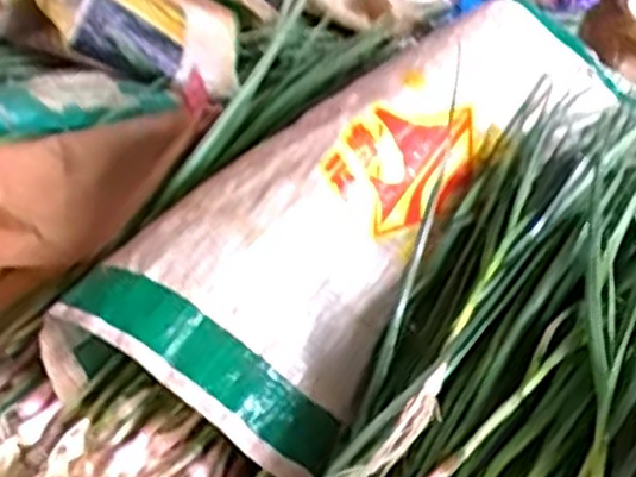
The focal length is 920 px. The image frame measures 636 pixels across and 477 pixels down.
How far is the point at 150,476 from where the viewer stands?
57.8 centimetres

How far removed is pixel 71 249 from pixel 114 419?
178 mm

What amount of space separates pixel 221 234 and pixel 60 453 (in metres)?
0.17

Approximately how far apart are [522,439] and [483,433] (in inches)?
0.83

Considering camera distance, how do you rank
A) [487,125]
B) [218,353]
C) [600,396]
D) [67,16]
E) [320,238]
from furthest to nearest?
[67,16]
[487,125]
[320,238]
[218,353]
[600,396]

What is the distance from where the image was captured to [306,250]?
610mm

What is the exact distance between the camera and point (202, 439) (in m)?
0.59

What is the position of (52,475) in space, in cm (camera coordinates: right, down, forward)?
(-16.1, 14.4, 56.4)

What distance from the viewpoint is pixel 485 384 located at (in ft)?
1.71

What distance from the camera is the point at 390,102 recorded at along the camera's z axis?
67.7 centimetres

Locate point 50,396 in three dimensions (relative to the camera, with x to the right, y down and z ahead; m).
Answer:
(-0.178, 0.105, 0.617)

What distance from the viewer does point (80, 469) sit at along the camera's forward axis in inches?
22.55

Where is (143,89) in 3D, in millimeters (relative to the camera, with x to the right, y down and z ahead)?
(-185, -157, 980)

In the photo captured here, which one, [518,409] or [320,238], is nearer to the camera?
[518,409]

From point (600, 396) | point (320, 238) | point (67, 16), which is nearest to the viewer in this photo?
point (600, 396)

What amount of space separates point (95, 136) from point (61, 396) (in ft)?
0.94

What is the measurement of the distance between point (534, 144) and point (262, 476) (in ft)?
1.03

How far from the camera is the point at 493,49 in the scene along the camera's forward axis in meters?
0.72

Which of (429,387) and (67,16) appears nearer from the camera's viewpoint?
(429,387)

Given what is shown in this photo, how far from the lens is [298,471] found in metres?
0.56

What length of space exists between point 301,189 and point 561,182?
0.587 feet

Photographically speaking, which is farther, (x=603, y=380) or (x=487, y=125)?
(x=487, y=125)

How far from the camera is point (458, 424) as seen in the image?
508 millimetres
